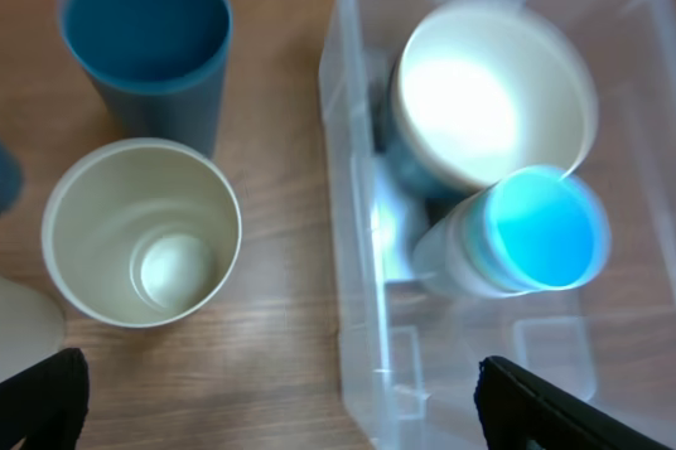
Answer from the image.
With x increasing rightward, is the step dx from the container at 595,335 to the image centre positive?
No.
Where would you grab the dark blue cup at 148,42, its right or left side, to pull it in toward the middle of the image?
Right.
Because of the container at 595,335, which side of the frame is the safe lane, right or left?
Left.
